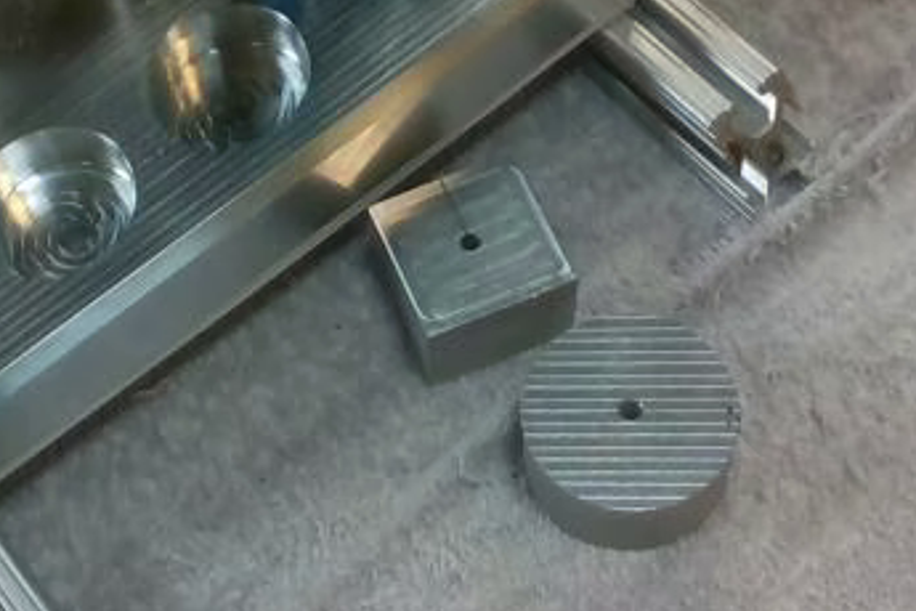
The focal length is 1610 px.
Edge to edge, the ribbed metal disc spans 0.05 m.
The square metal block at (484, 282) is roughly 0.04 m across.
